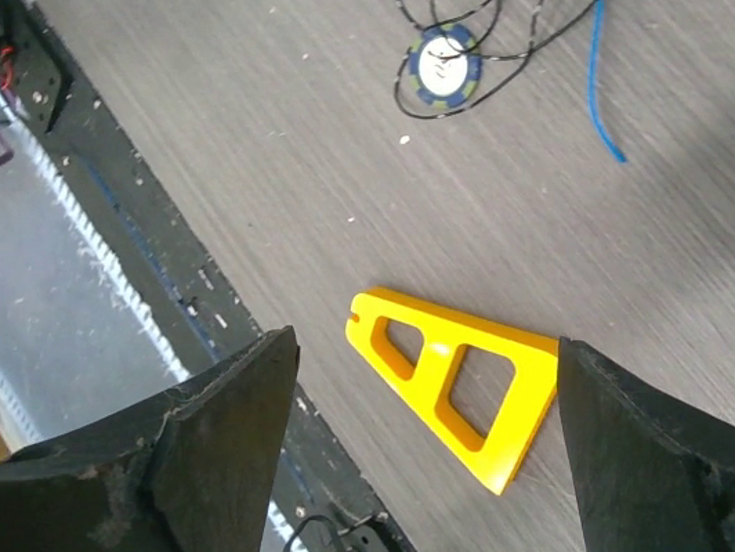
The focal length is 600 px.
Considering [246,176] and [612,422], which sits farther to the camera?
[246,176]

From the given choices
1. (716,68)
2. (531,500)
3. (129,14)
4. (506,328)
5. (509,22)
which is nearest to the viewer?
(716,68)

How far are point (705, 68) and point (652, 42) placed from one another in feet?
0.077

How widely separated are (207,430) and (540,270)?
22.0 cm

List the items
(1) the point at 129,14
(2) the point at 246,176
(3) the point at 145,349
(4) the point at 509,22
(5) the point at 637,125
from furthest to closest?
(3) the point at 145,349
(1) the point at 129,14
(2) the point at 246,176
(4) the point at 509,22
(5) the point at 637,125

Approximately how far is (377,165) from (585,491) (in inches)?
9.53

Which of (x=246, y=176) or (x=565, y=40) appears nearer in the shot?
(x=565, y=40)

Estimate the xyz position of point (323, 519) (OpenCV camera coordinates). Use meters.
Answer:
(-0.030, 0.175, 0.434)

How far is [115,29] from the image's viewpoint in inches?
17.78

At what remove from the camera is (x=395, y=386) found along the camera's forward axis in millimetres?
346

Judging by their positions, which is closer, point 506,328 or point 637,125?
point 637,125

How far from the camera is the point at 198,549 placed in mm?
94

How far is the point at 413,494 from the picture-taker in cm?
38.6

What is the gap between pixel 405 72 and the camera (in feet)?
1.000

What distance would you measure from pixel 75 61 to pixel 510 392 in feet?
1.396

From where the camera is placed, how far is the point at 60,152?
0.543 metres

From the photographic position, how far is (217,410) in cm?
10.1

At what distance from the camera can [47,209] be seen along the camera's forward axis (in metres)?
0.587

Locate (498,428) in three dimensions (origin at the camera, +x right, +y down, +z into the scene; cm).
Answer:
(6.9, 8.0, 30.8)

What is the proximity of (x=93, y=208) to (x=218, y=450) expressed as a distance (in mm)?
486

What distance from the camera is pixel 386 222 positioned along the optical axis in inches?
13.36

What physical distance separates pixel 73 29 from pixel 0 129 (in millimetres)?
175

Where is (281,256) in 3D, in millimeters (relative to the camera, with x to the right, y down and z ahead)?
(-56, -13, 404)
